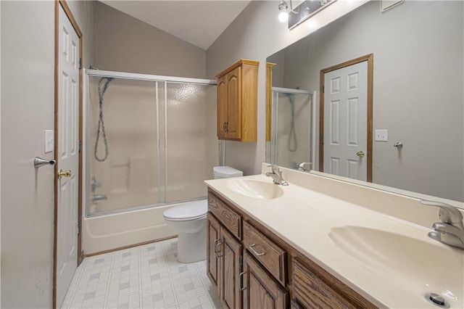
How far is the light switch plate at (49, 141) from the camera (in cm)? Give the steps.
Opposite edges: (49, 129), (49, 152)
Actual span ≈ 12.8 cm
Span in pixels = 152 - 129 = 23 px
Focal length ≈ 220 px
Depth = focal length · actual span / span in pixels = 220 · 12.8 / 23 = 122.4 cm
